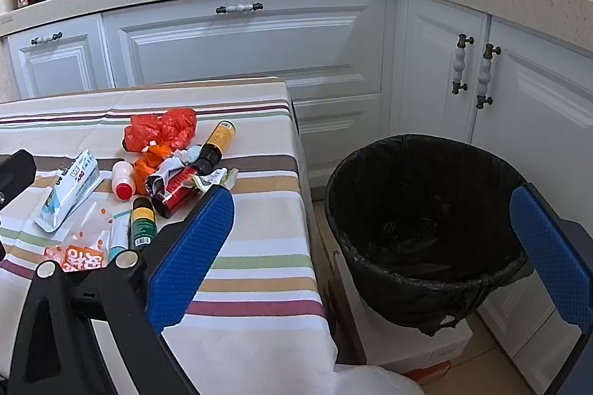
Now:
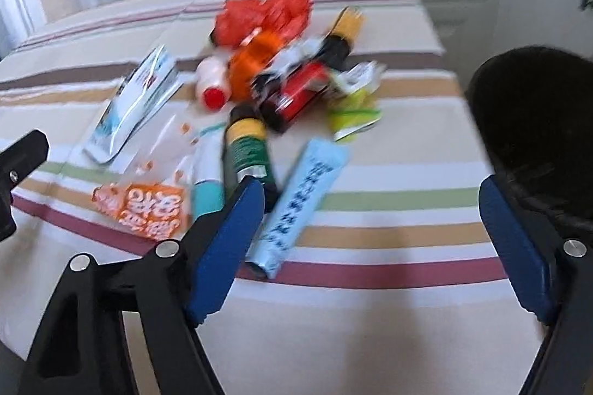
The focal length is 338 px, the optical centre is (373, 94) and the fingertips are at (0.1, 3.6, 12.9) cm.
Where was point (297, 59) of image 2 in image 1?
[178, 165]
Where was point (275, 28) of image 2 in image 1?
[167, 138]
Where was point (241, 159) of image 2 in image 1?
[137, 233]
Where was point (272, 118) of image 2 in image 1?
[160, 207]
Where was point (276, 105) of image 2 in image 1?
[162, 198]
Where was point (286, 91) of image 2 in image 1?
[167, 189]
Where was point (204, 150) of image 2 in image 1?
[117, 227]
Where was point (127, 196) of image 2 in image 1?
[67, 253]
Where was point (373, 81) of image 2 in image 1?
[228, 182]
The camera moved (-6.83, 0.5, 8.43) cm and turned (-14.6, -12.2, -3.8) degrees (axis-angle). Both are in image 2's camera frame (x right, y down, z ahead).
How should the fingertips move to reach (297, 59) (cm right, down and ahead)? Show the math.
In image 1: (178, 165)
Lens distortion: too large to triangulate
Depth by eye ≈ 22.1 cm
Right of the camera = (x - centre x) × depth / focal length = (297 - 373) × 22.1 / 338 = -5.0 cm
Down from the camera = (y - centre y) × depth / focal length = (59 - 94) × 22.1 / 338 = -2.3 cm
Offset = (right, down, depth) - fingertips = (-5.0, -2.3, 22.1) - (0.1, 3.6, 12.9) = (-5.1, -5.9, 9.2) cm
If I closed now, would that point be between the fingertips? no
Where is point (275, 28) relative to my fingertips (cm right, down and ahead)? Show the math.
In image 1: (167, 138)
Lens distortion: too large to triangulate
Depth by eye ≈ 26.8 cm
Right of the camera ≈ -8.1 cm
Down from the camera ≈ -5.5 cm
Offset = (right, down, depth) - fingertips = (-8.1, -5.5, 26.8) - (0.1, 3.6, 12.9) = (-8.2, -9.1, 13.9) cm
If I closed now, would that point be between the fingertips? no
